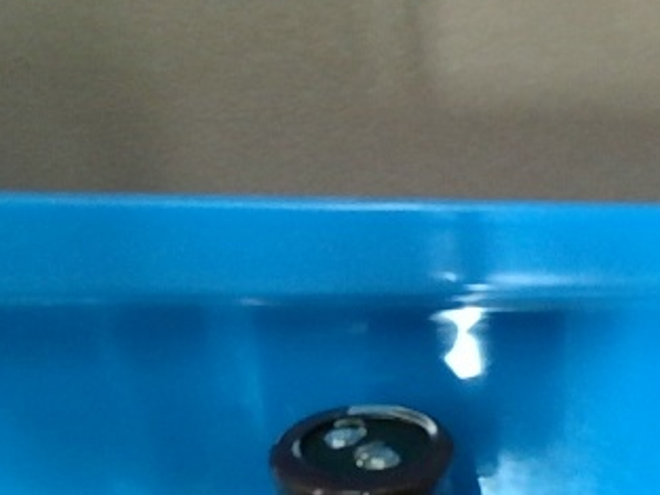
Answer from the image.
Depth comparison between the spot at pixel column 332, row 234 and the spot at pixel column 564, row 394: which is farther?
The spot at pixel column 564, row 394.

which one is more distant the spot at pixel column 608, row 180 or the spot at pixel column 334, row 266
The spot at pixel column 608, row 180.

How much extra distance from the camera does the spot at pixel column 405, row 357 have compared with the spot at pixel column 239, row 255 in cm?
3.5 cm.

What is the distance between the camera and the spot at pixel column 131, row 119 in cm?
14.1 cm.

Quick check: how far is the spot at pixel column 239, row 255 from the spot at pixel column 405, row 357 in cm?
4.7 cm.

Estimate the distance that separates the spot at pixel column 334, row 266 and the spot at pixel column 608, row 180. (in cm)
5.8 cm.

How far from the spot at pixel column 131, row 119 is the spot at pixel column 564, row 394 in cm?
9.0 cm.

